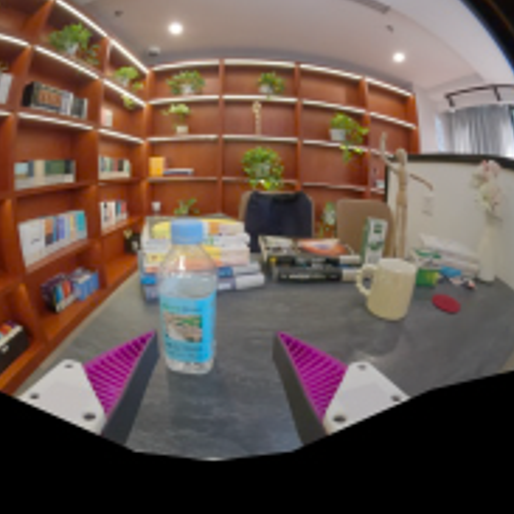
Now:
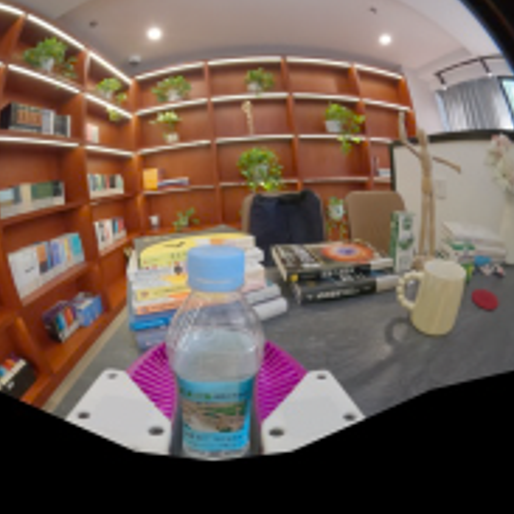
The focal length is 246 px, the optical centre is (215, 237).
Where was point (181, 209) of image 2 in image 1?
[182, 198]
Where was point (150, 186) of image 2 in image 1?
[155, 173]
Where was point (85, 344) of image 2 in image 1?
[80, 316]
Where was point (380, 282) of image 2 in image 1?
[346, 273]
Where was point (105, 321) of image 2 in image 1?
[100, 296]
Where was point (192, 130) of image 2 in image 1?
[201, 124]
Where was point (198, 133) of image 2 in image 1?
[206, 127]
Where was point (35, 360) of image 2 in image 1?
[31, 327]
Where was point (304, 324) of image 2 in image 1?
[276, 294]
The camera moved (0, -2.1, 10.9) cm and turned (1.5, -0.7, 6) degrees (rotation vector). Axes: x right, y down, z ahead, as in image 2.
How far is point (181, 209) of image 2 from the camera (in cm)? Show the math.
Same point in image 1: (182, 198)
Lens distortion: small
Without the rotation = (182, 198) rotated by (-1.5, 0.7, -6) degrees = (182, 208)
Shift in x = 182 − 181 = 1 px, too small to triangulate
Depth ≈ 262.2 cm
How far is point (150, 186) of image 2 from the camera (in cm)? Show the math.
Same point in image 1: (155, 173)
Lens distortion: small
Without the rotation = (155, 173) rotated by (-1.5, 0.7, -6) degrees = (153, 186)
Shift in x = 153 − 150 = 3 px, too small to triangulate
Depth ≈ 248.1 cm
